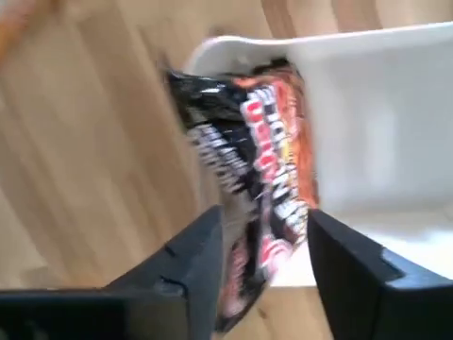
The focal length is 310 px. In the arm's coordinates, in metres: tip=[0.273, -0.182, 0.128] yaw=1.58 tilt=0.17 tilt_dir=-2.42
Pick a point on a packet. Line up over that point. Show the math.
Packet: at (251, 179)
Where the gripper would land: (271, 155)
Gap right in the image ≈ -0.008 m
Gap up in the image ≈ 0.009 m (as if seen from straight overhead; perspective puts the point's pixel below the landing spot)
Image right, in the arm's axes = (cos(yaw), sin(yaw)) = (cos(1.58), sin(1.58)) = (-0.009, 1.000)
Image up, in the arm's axes = (-sin(yaw), cos(yaw)) = (-1.000, -0.009)
Move = gap right × image right + gap up × image up = -0.008 × (-0.009, 1.000) + 0.009 × (-1.000, -0.009) = (-0.009, -0.008) m
New position = tip + move = (0.273, -0.182) + (-0.009, -0.008) = (0.264, -0.190) m
Length of the move = √((-0.009)² + (-0.008)²) = 0.012 m
Lined up before moving (within 0.02 m)? 0.012 < 0.02, so yes
